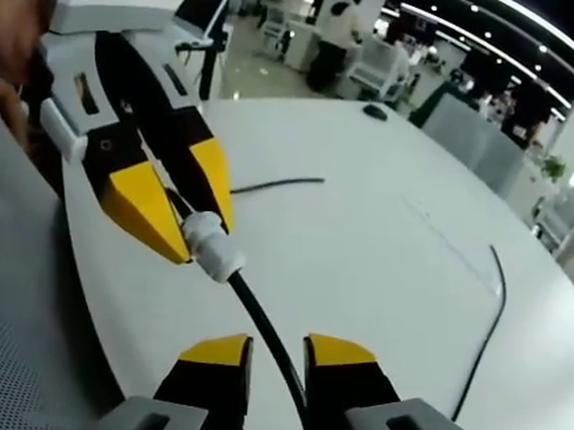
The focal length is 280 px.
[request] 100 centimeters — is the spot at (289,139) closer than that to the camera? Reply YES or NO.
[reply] YES
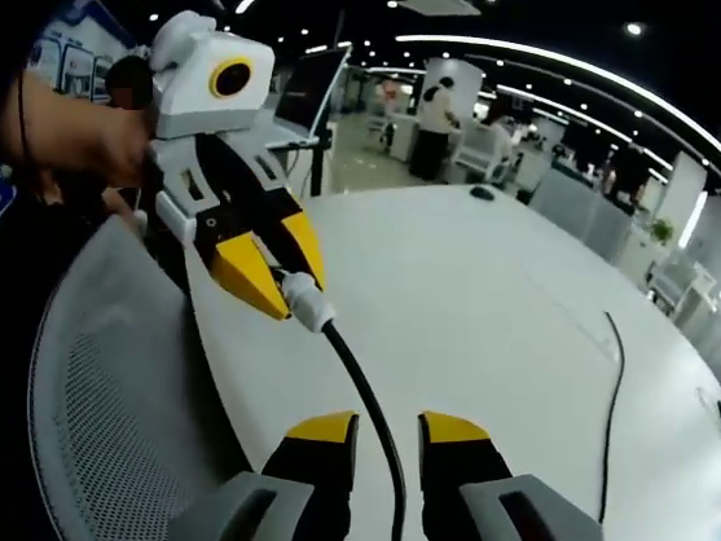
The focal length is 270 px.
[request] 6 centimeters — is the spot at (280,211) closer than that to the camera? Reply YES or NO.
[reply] NO
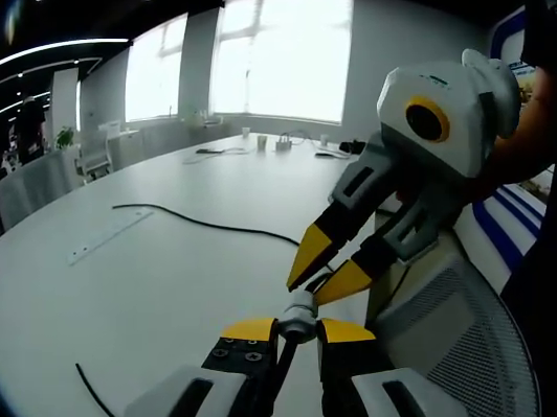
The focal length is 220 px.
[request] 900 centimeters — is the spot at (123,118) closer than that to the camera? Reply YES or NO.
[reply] YES
